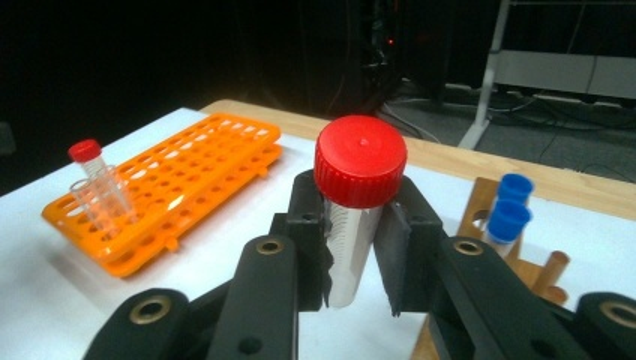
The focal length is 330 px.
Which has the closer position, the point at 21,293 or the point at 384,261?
the point at 384,261

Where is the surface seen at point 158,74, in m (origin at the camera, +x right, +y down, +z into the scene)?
(-0.577, -0.382, 1.177)

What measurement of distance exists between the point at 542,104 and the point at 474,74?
0.396 m

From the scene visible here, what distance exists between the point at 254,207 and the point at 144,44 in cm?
103.0

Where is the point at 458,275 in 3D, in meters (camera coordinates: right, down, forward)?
(0.027, 0.018, 0.061)

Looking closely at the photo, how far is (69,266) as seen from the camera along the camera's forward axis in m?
0.323

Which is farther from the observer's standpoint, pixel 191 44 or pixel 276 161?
pixel 191 44

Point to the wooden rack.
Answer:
[480, 215]

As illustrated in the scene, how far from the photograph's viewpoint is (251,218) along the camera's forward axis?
0.356 m

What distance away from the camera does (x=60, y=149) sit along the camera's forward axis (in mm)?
908

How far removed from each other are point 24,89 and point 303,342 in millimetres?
982

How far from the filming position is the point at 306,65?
5.100 ft

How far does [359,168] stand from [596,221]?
1.139ft

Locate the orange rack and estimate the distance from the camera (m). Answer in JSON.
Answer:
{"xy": [186, 161], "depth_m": 0.372}

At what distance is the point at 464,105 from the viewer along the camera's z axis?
186.4 cm

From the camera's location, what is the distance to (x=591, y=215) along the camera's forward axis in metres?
0.312

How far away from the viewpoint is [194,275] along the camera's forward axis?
30.0 centimetres

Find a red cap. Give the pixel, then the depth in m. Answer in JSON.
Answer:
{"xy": [360, 162], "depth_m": 0.074}

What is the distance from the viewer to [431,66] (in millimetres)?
1636

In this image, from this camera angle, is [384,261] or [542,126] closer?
[384,261]
